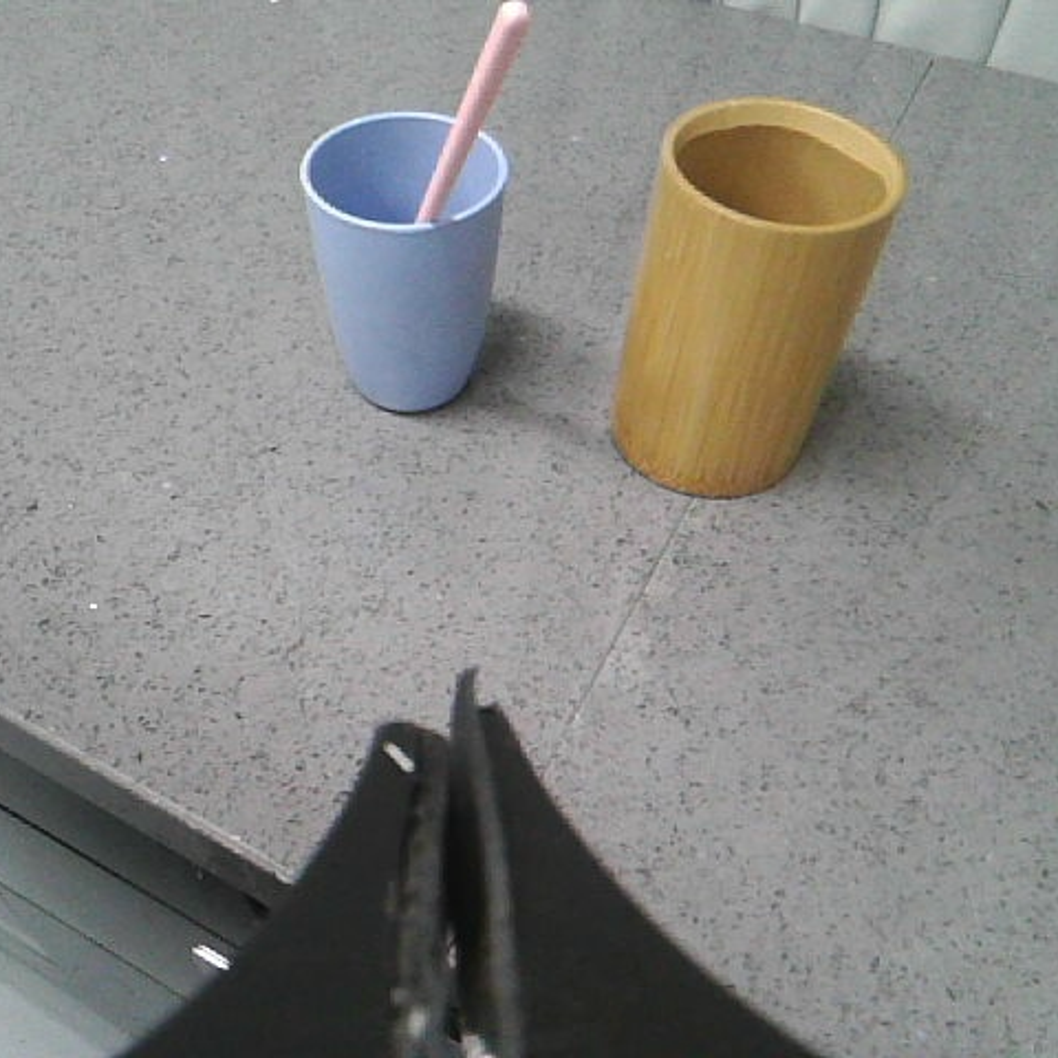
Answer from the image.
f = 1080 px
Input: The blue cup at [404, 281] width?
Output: 68mm
